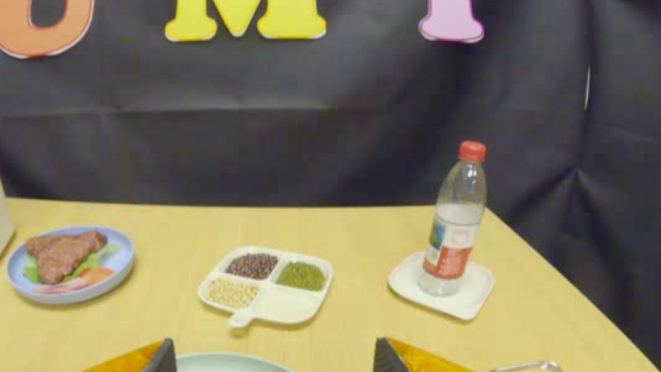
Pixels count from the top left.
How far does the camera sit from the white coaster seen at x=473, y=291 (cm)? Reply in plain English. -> I'd estimate 50.5 centimeters.
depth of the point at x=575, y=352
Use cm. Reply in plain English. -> Roughly 37.5 centimeters from the viewpoint.
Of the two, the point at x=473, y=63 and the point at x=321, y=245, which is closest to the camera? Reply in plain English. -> The point at x=321, y=245 is closer to the camera.
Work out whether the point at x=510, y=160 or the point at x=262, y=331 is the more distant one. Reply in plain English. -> Looks like the point at x=510, y=160.
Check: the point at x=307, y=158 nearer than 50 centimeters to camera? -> no
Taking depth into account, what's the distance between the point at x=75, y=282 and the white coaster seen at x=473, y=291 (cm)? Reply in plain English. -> Best guess: 53.2 centimeters.
